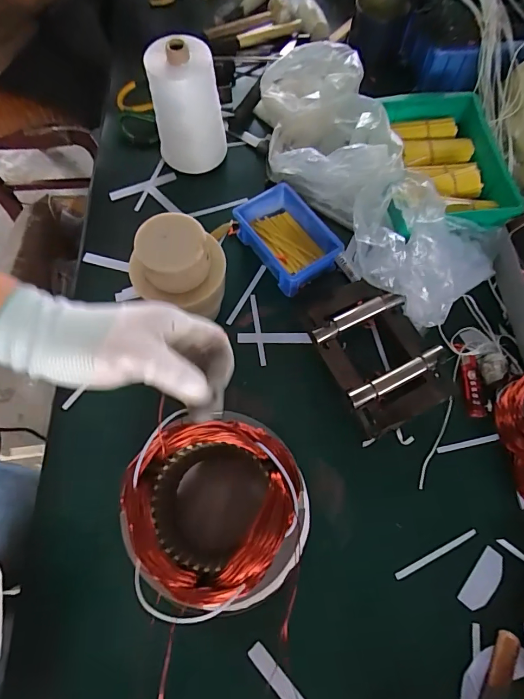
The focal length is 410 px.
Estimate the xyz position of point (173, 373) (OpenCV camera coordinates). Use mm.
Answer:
(-62, 17, 290)

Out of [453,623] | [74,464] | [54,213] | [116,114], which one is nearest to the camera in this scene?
[453,623]

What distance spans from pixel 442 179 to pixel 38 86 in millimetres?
1115

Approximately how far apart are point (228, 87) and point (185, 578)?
0.719 m

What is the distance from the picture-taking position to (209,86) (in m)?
0.542

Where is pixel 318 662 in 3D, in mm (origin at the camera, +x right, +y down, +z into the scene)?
(61, 339, 446)

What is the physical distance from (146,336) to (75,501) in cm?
36.3

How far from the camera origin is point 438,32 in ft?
2.115

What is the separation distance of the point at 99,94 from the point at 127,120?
0.560m

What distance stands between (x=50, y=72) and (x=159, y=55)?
2.387ft

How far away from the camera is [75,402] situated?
532 mm

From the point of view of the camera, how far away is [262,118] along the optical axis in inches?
28.03

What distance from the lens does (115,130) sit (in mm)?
687

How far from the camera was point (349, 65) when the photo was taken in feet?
2.085

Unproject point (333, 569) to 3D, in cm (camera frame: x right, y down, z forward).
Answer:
(8.3, 25.5, 47.8)

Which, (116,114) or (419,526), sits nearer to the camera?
(419,526)

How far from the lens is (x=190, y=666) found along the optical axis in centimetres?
45.0

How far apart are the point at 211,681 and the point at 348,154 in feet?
2.062

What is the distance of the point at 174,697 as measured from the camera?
43.2 centimetres

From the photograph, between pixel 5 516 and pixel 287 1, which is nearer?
pixel 5 516

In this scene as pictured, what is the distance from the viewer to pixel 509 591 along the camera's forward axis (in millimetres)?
464

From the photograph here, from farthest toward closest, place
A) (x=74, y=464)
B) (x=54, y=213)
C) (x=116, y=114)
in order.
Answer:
(x=54, y=213) > (x=116, y=114) > (x=74, y=464)
